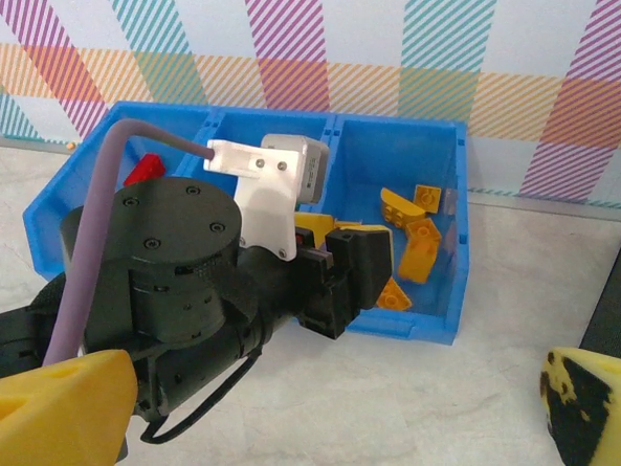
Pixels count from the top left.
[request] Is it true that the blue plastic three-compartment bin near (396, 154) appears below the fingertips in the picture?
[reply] No.
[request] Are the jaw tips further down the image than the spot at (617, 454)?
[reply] No.
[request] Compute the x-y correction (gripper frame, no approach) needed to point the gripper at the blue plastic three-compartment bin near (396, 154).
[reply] 3.1 inches to the right / 3.4 inches down.
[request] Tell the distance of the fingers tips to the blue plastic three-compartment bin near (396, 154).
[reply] Approximately 17.6 inches.
